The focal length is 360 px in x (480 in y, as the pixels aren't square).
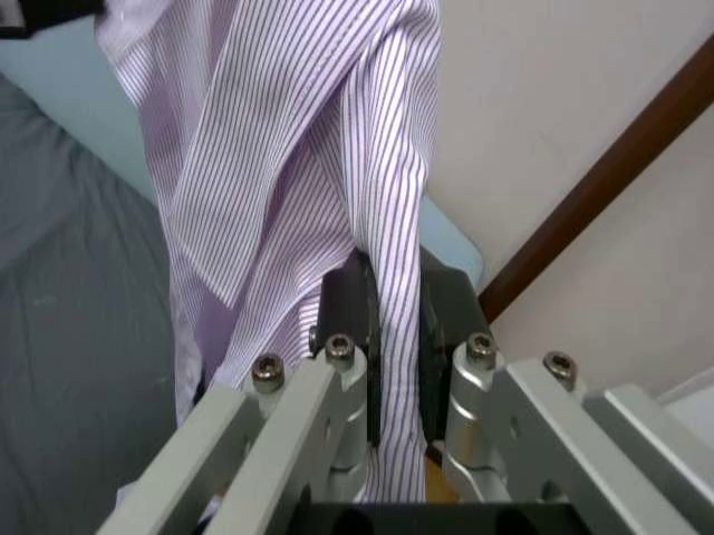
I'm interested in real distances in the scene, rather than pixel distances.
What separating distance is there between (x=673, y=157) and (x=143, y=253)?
3.020ft

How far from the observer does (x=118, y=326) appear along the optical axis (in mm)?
611

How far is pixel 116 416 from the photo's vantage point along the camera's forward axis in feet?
1.794

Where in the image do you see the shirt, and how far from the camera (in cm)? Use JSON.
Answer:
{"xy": [279, 134], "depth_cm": 13.8}

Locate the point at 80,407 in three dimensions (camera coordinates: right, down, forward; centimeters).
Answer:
(-41.0, 15.5, 53.6)

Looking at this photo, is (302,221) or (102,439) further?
(102,439)

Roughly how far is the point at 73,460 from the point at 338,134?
1.919ft

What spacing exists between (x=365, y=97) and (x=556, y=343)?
2.625 ft

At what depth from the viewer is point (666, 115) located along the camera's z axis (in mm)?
496

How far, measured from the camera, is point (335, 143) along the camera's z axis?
0.454ft

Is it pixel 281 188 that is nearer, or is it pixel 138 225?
pixel 281 188

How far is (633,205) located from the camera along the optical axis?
602 millimetres

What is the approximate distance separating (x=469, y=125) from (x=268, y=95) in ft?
1.970

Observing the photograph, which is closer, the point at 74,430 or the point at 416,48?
the point at 416,48

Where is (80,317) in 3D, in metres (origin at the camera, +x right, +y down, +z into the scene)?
(-0.454, 0.059, 0.595)

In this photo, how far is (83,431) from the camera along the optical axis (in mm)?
523

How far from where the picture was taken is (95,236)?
26.86 inches

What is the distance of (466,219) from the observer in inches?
29.82
